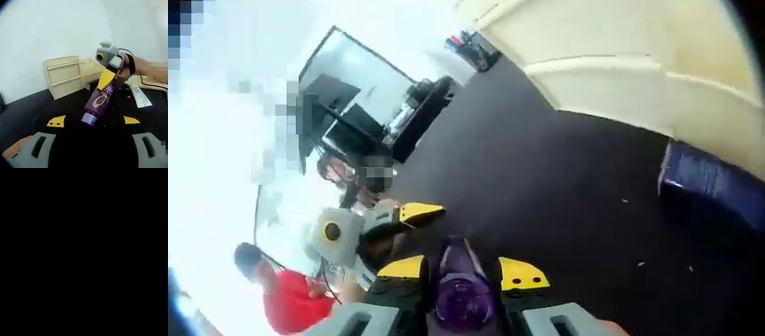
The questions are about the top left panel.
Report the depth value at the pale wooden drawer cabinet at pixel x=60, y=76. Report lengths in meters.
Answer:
0.263 m, roughly.
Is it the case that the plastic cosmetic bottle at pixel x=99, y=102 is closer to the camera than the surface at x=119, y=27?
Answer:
yes
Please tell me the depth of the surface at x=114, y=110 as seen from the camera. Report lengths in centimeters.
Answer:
Depth: 15.4 cm.
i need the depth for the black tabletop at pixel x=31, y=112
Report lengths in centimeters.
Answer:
I'd say 19.3 cm.
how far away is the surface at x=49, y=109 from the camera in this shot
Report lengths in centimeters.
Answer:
It's about 20.4 cm away.
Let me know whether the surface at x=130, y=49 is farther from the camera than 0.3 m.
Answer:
yes
